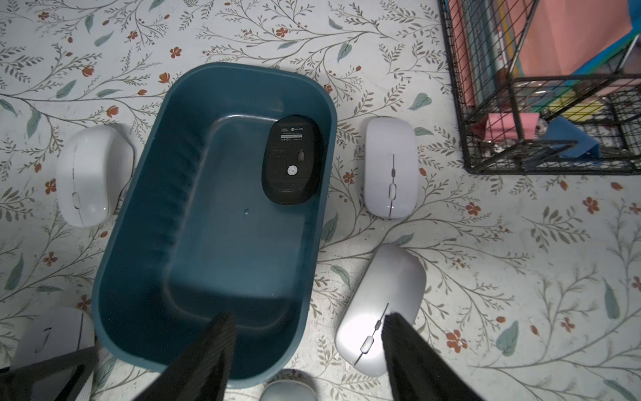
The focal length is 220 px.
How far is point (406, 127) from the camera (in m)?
0.25
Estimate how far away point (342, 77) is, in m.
0.29
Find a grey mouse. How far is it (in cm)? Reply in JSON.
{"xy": [390, 288], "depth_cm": 20.5}
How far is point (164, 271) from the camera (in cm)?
22.6
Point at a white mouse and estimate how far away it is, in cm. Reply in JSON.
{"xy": [94, 169], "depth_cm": 23.2}
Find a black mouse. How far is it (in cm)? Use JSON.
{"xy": [292, 159], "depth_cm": 22.6}
